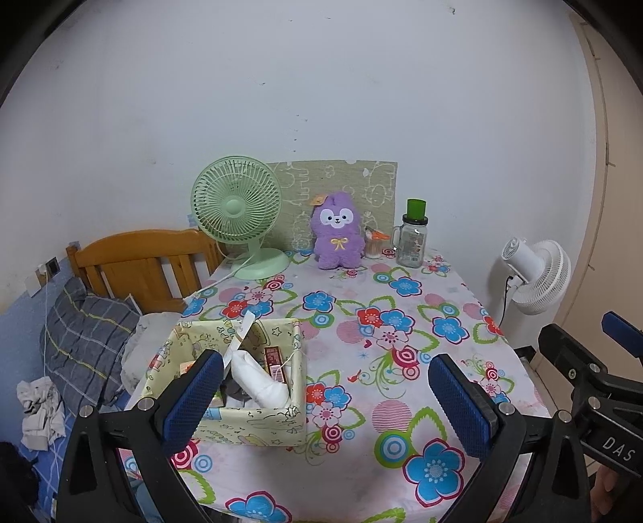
What depth would a depth sensor at the camera report for the table at (402, 474)?
8.7 inches
how far the table at (402, 474) from the point at (162, 416)
11.4 inches
Calculate the distance from the point at (248, 174) to the point at (404, 377).
19.7 inches
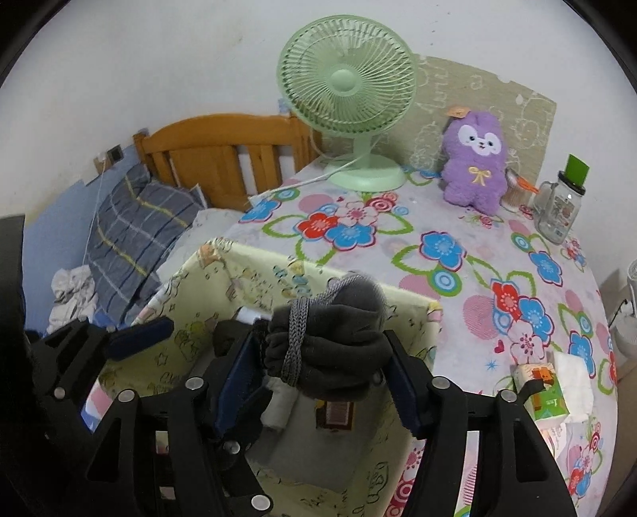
What depth would a depth sensor at the camera report for the pale yellow cartoon-print storage box at (222, 274)?
8.5 inches
how far the mint green desk fan at (347, 100) from the point at (343, 454)
16.5 inches
Calculate the distance from the flower-print tablecloth at (457, 258) to the pale yellow cartoon-print storage box at (222, 274).
11.9 inches
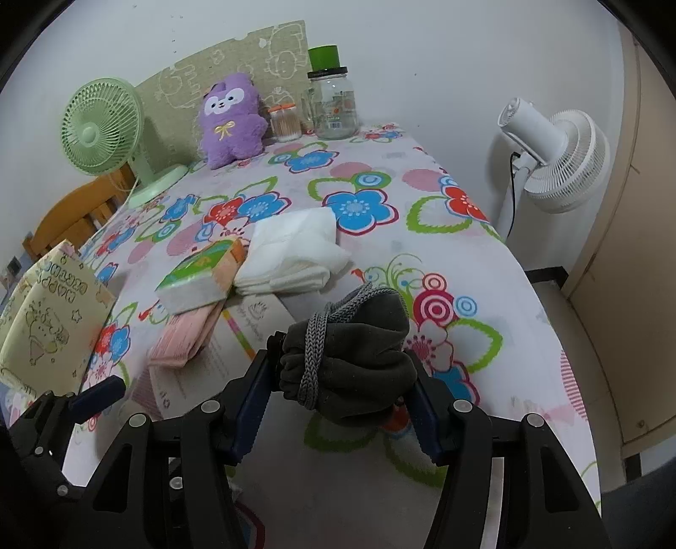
What depth would a depth sensor at the camera report for the point at (331, 160)?
13.6 inches
how far the dark grey drawstring pouch at (359, 359) from the point at (458, 393)
2.7 inches
Calculate the distance from the point at (331, 160) to the point at (369, 508).
15.3 inches
